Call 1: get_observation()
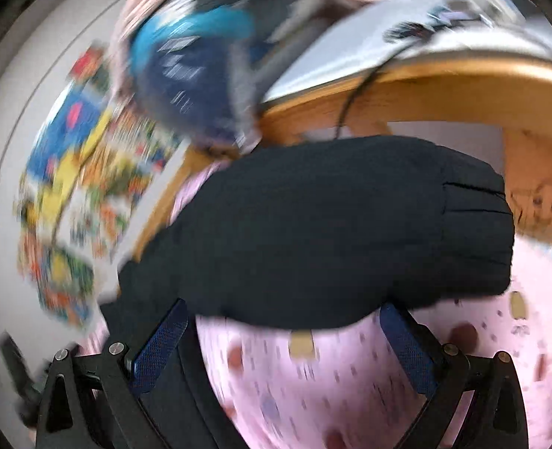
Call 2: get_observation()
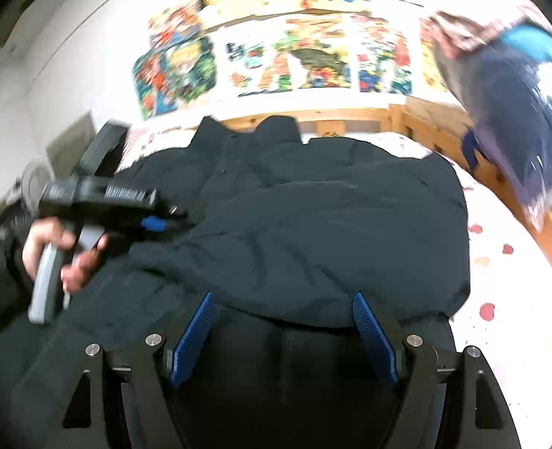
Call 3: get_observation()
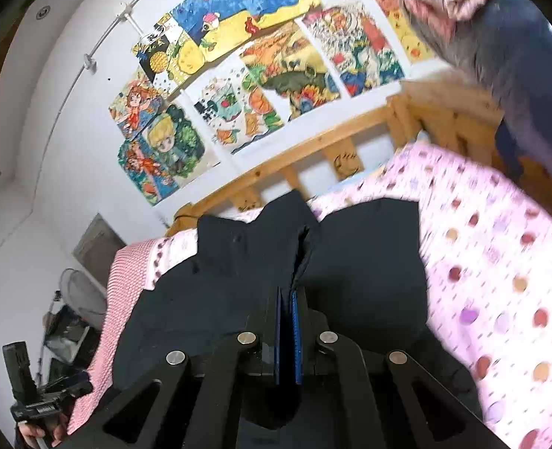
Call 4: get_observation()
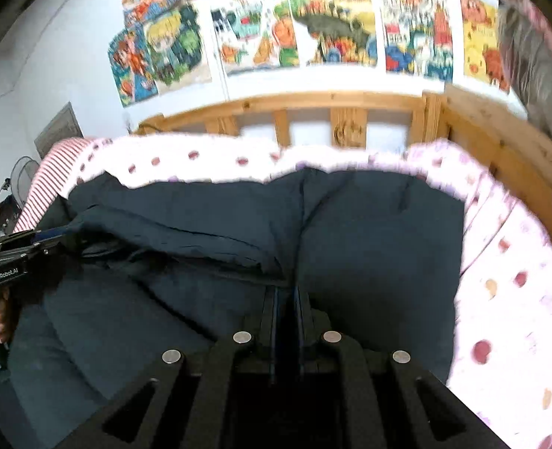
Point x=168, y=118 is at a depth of 29.6 in.
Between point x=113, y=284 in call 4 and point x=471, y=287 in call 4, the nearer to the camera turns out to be point x=471, y=287 in call 4.
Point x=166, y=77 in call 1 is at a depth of 10.0 in.
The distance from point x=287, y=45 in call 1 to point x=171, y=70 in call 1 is 8.7 in.
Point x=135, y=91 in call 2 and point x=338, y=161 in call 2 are 51.0 in apart.
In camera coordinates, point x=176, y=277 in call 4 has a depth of 5.2 in.
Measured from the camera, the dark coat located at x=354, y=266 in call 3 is 9.4 in away.
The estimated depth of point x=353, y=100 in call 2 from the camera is 34.9 in.
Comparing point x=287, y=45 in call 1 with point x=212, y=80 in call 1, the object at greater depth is point x=287, y=45 in call 1.
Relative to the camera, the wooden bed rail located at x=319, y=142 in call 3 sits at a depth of 31.3 in.
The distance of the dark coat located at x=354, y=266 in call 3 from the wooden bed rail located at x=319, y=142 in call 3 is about 25.9 in.
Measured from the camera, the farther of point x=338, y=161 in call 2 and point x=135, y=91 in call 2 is point x=135, y=91 in call 2.
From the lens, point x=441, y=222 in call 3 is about 9.1 in away.
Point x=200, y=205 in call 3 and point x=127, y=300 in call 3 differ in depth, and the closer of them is point x=127, y=300 in call 3.
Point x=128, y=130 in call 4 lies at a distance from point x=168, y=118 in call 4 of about 12.5 in.
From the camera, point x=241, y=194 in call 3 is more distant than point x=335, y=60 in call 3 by 11.6 in.
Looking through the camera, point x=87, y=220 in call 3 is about 49.8 in away.
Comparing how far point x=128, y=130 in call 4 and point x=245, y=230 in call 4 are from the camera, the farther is point x=128, y=130 in call 4.
